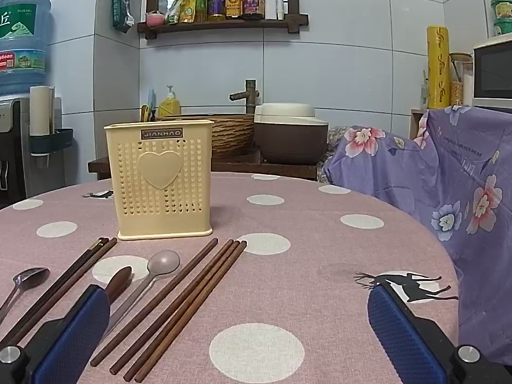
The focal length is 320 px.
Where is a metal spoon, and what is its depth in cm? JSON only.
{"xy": [29, 278], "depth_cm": 28.7}
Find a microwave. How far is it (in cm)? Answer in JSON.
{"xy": [497, 79], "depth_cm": 72.8}
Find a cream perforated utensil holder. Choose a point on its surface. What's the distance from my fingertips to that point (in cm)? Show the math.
Where the fingertips would meet: at (240, 282), depth ≈ 12.9 cm
Cream perforated utensil holder: at (160, 165), depth ≈ 40.3 cm
Forward = object depth − fingertip depth = 40.3 − 12.9 = 27.4 cm
Right of the fingertips ≈ -10.1 cm
Down from the fingertips ≈ -7.4 cm
Distance = √(forward² + right² + down²) = √(27.4² + (-10.1)² + (-7.4)²) = 30.1 cm
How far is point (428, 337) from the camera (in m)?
0.072
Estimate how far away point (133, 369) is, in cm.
19.4
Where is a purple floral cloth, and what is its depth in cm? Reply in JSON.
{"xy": [503, 198], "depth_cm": 57.8}
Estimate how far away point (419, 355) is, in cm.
6.9
